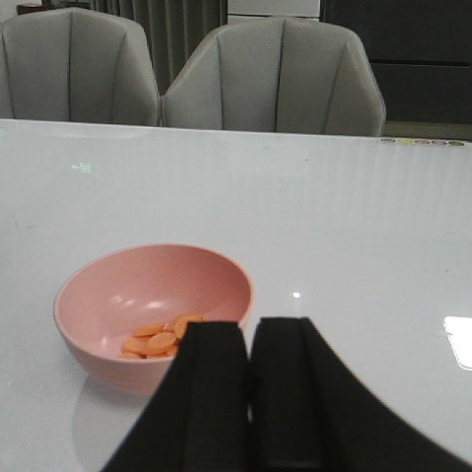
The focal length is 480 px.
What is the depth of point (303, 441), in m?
0.081
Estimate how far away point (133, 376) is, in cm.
28.9
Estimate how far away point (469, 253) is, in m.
0.489
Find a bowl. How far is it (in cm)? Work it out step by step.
Location: (134, 287)
Opposite edges: (76, 359), (220, 255)
Apparent span = √((220 − 76)² + (359 − 255)²) = 178 px
Physical span ≈ 13.2 cm
Depth = focal length × physical span / apparent span = 480 × 13.2 / 178 = 35.6 cm
